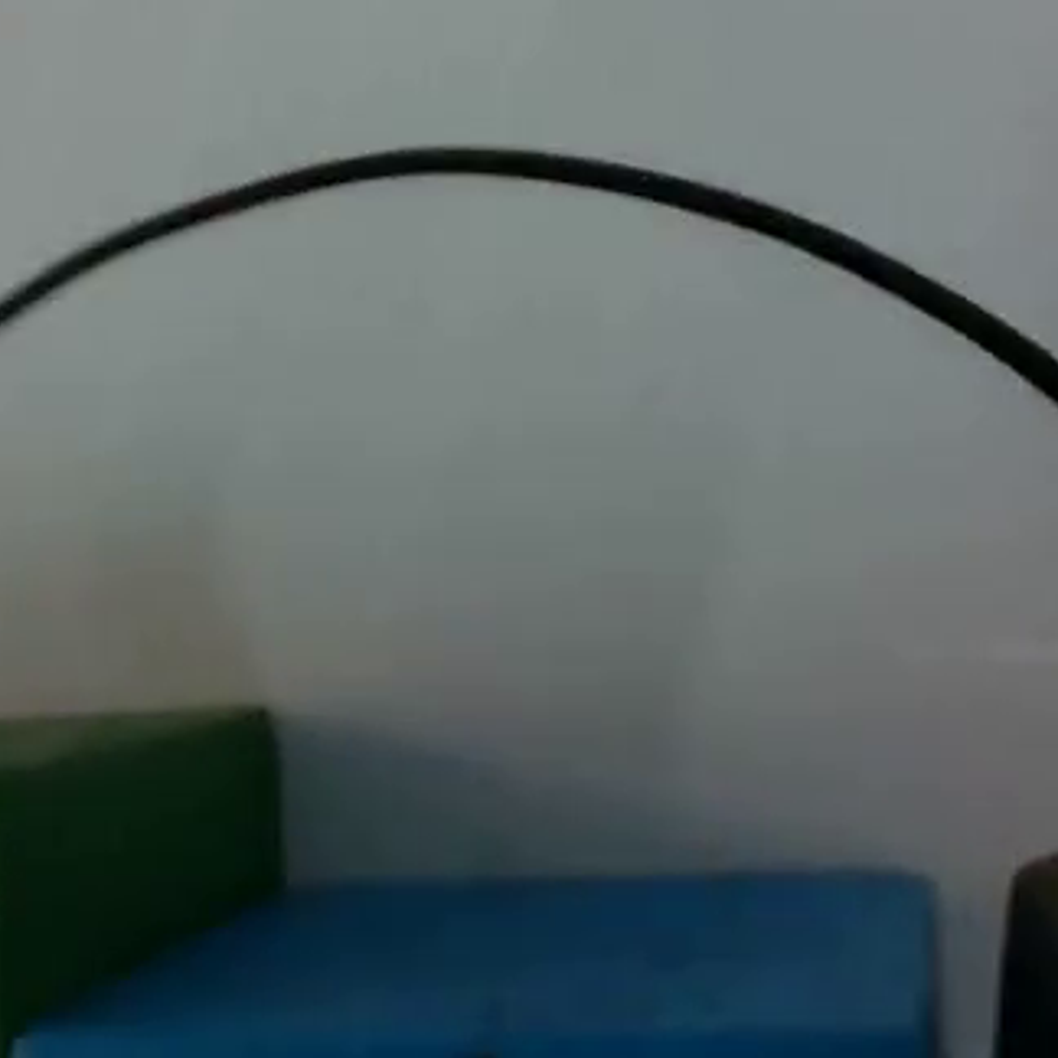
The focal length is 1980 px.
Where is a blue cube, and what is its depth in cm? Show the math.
Position in the image: (648, 1033)
Endpoints: (31, 1031), (935, 1031)
Apparent size = 935 − 31 = 904 px
Actual size ≈ 4.8 cm
Distance from the camera = focal length × actual size / apparent size = 1980 × 4.8 / 904 = 10.5 cm
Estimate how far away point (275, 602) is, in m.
0.16
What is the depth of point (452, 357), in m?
0.16
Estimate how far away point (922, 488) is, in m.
0.15
